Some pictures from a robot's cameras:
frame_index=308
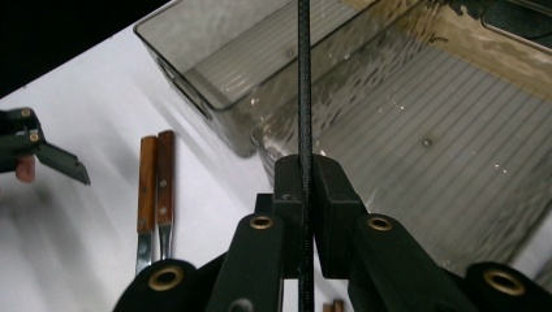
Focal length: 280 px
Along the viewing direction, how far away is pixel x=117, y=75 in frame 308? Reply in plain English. About 35.8 cm from the camera.
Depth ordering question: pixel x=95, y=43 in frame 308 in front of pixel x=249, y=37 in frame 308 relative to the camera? No
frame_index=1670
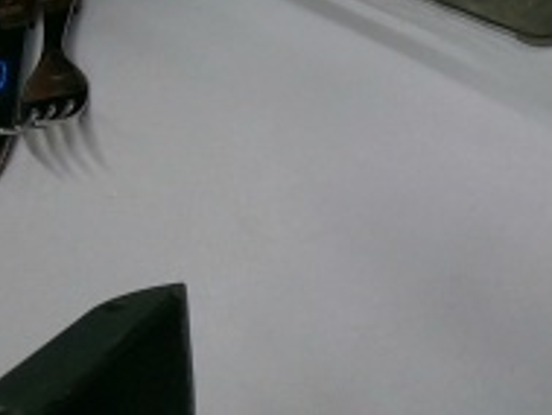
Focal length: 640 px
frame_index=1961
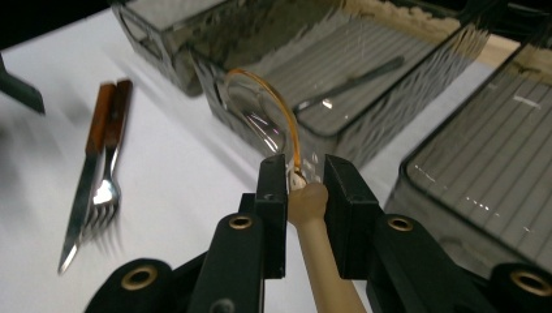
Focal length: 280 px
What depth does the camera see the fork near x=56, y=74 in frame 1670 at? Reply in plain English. 25.9 cm from the camera.
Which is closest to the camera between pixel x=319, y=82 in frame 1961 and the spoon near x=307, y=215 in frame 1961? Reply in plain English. Closer: the spoon near x=307, y=215 in frame 1961
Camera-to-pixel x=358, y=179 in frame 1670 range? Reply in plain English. Estimated at 18.7 cm.
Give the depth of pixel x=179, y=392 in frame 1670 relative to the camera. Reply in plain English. 8.9 cm from the camera.
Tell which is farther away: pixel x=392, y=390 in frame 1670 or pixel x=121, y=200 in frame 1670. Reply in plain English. Probably pixel x=121, y=200 in frame 1670.
